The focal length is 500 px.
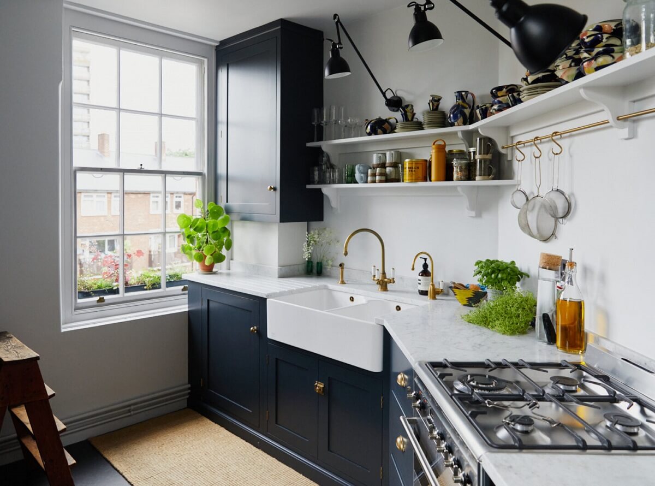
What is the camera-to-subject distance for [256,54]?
11.0ft

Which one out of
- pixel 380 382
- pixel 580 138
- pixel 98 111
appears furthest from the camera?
pixel 98 111

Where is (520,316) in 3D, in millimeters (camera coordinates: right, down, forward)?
(746, 286, 1945)

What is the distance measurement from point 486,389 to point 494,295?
36.9 inches

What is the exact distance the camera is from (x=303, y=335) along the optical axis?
2570 millimetres

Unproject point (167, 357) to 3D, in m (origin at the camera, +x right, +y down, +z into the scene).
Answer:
(-1.09, 0.78, 3.42)

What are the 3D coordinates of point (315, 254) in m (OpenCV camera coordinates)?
(-0.09, 0.08, 3.55)

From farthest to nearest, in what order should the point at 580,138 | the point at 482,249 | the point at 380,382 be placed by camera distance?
1. the point at 482,249
2. the point at 380,382
3. the point at 580,138

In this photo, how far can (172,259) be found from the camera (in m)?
3.59

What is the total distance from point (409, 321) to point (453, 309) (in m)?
0.38

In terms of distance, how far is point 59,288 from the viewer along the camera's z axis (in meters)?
2.88

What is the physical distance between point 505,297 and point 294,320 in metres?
1.08

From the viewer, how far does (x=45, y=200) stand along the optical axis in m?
2.82

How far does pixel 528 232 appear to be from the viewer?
2.10 meters

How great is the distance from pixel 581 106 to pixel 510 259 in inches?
35.2

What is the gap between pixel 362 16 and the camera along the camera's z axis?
313cm

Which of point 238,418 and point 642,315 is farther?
point 238,418

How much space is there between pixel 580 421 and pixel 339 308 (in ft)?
5.71

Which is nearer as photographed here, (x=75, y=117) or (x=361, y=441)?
(x=361, y=441)

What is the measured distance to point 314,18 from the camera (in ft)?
10.3

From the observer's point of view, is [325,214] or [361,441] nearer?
[361,441]

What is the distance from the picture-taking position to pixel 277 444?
9.25ft

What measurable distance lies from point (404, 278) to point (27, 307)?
2128 millimetres
